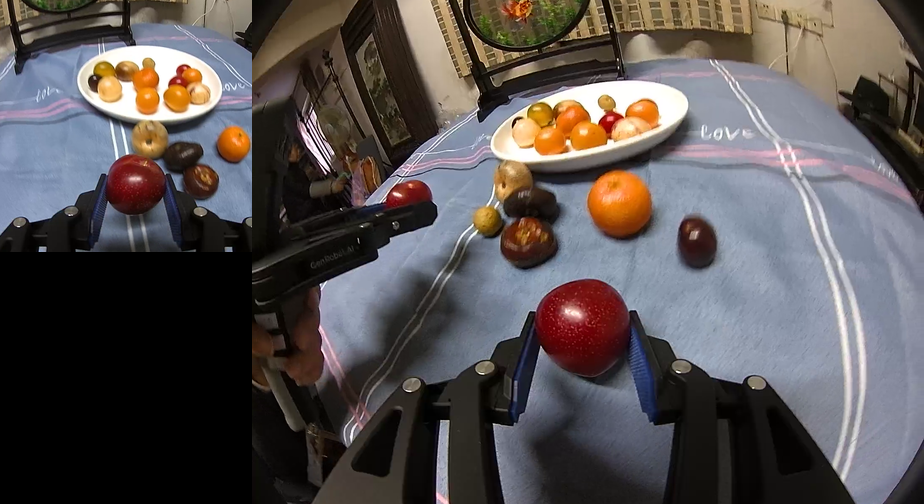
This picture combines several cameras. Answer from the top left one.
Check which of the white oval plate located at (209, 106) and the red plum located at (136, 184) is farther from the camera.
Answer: the white oval plate
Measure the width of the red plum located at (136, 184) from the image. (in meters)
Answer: 0.035 m
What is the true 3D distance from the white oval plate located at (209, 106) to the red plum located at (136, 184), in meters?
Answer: 0.185 m
